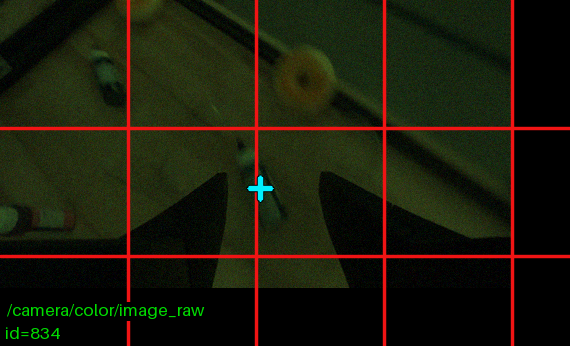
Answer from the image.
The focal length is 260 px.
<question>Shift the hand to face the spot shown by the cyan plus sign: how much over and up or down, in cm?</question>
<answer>0.3 cm left, then 11.2 cm down</answer>
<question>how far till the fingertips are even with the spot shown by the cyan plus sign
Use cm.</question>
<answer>19.1 cm</answer>
